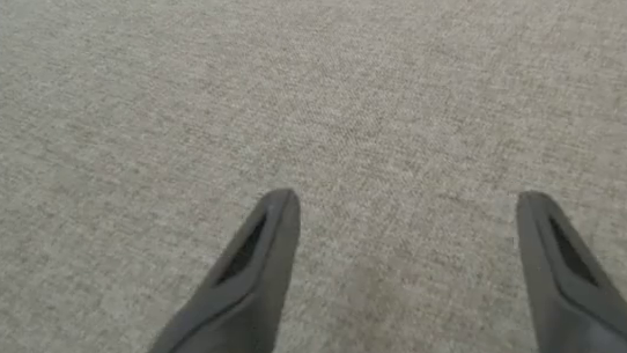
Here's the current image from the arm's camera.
Operator: depth of pixel 451,71
Give it in cm.
Robot: 17.2
Operator: Given pixel 235,304 and pixel 262,45, return the one farther from the camera.
Robot: pixel 262,45
Operator: How far is pixel 205,299 from where the picture was taken, in cm?
Robot: 8.8
Operator: What distance is pixel 186,85 from the camera at, in cm?
Robot: 18.8
Operator: Which is nearer in depth, pixel 81,218 or pixel 521,233?
Robot: pixel 521,233
